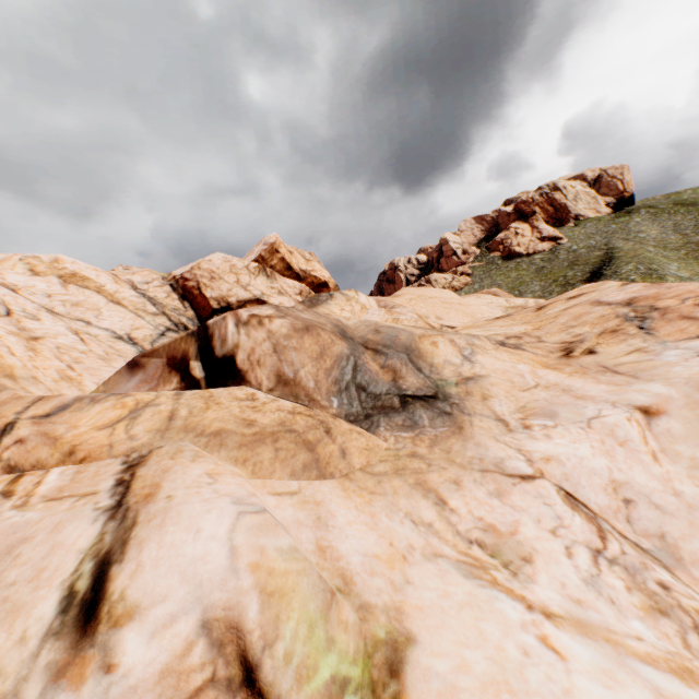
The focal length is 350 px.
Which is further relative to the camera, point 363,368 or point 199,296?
point 199,296

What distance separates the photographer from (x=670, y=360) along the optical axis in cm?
988

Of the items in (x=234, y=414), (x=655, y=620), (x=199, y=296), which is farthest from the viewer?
(x=199, y=296)

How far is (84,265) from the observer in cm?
1783

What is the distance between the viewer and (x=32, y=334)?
11859 millimetres

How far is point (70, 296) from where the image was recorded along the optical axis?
1605 cm

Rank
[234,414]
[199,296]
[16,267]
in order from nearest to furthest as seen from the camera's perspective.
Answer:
[234,414], [16,267], [199,296]

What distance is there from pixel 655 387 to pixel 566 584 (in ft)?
21.4

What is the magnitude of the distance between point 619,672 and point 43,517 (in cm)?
728

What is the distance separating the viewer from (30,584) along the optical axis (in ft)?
12.1

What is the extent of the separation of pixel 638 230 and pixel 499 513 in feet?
266

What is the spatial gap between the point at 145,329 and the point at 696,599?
2067 cm

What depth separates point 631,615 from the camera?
4.67m

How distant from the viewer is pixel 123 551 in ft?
13.0

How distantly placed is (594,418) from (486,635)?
618cm

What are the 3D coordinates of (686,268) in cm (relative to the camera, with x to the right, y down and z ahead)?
(4498, -1086, 4666)

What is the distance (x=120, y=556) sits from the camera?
3.91 metres

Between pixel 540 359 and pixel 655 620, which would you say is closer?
pixel 655 620

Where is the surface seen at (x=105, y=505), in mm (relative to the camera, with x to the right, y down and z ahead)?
(-3331, 2124, 4770)

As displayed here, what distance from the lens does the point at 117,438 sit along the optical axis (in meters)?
6.88

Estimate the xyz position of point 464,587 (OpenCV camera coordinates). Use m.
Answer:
(1.63, 3.36, 4.94)

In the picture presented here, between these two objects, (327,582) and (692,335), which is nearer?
(327,582)

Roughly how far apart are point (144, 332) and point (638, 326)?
2107 centimetres
